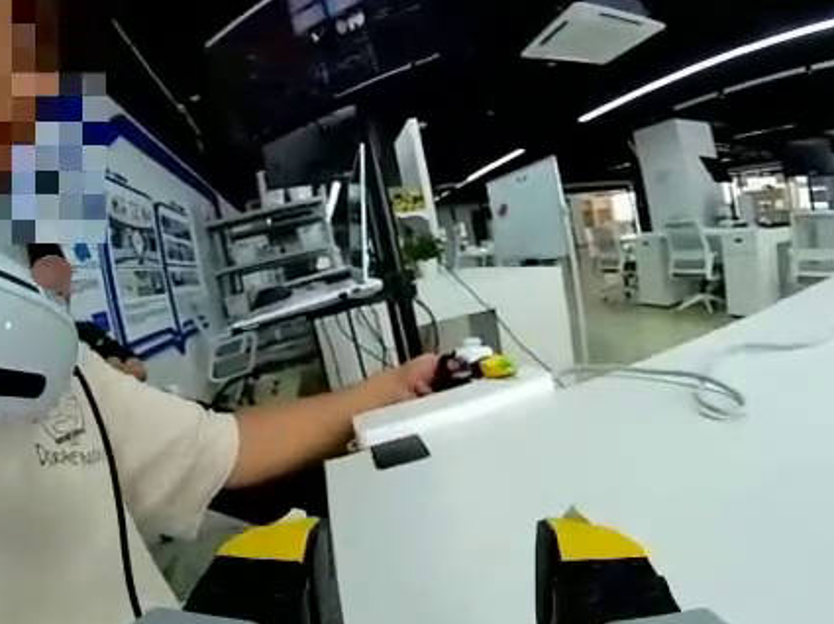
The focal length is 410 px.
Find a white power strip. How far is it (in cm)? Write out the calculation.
Location: (485, 397)
Opposite edges: (355, 434), (551, 377)
Apparent size = √((551 - 355)² + (434 - 377)²) = 204 px
Physical size ≈ 22.7 cm
Distance from the camera = focal length × physical size / apparent size = 410 × 22.7 / 204 = 45.6 cm
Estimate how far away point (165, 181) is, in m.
3.010
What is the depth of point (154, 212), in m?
2.682
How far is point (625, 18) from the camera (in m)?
2.124
